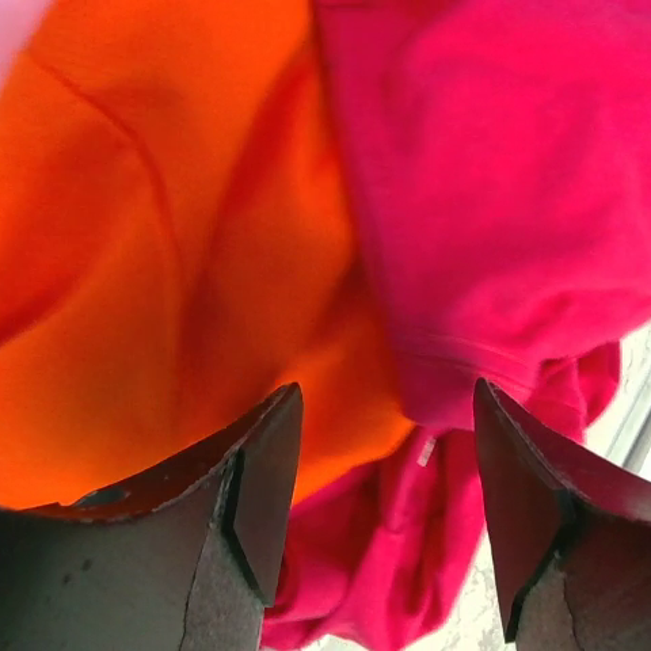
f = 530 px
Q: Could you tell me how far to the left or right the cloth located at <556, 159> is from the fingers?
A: The lateral move that lines the hand up with the cloth located at <556, 159> is 4.8cm to the right.
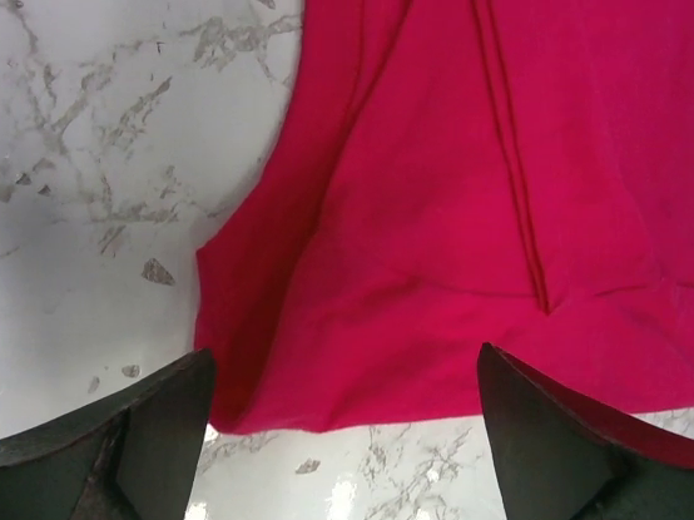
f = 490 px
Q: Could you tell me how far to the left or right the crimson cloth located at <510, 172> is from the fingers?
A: The lateral move that lines the hand up with the crimson cloth is 7.0cm to the right.
